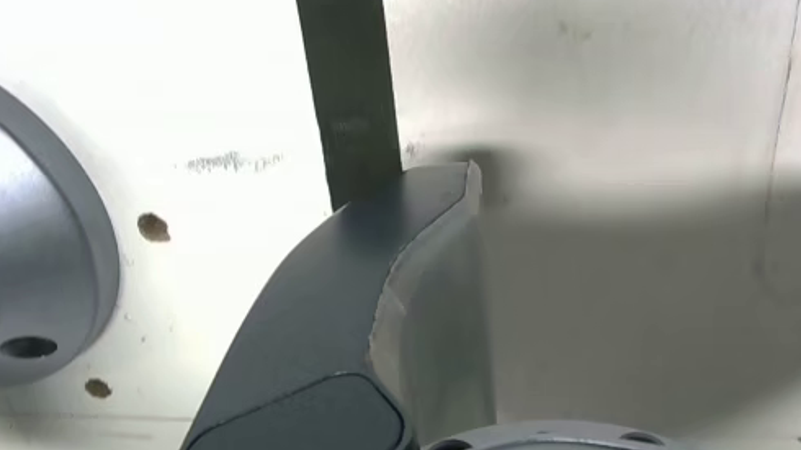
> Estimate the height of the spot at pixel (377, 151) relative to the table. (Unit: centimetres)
0.0 cm
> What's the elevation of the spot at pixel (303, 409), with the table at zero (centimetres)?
9.7 cm
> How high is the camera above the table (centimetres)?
14.9 cm
